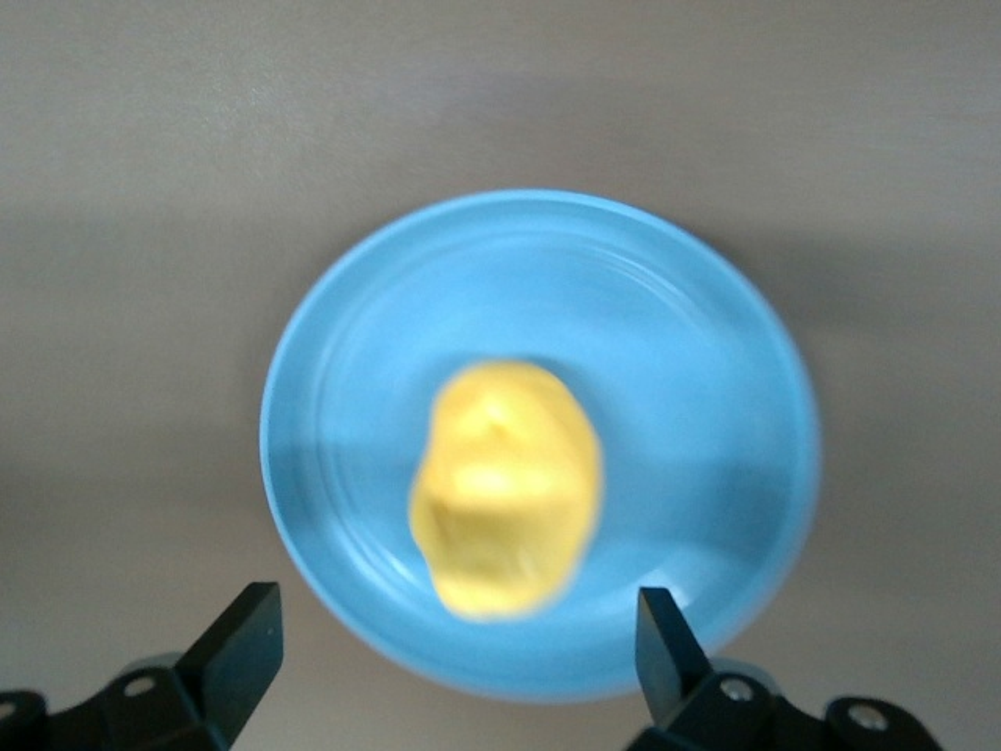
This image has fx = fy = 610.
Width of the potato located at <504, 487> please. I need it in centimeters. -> approx. 6.4 centimeters
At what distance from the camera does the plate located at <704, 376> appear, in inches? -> approx. 8.5 inches
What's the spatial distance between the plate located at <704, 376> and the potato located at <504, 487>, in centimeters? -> approx. 8.5 centimeters
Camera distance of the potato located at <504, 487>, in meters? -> approx. 0.188 meters
